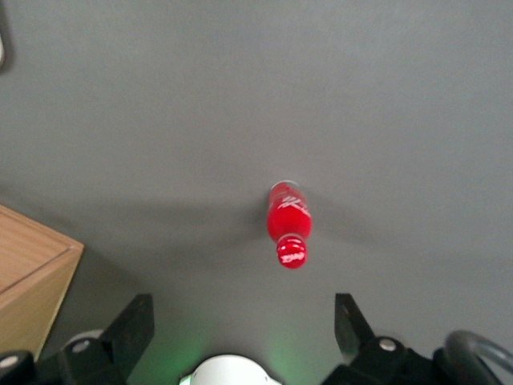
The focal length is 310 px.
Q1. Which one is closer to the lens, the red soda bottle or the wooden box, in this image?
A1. the red soda bottle

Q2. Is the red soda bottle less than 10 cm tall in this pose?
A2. no

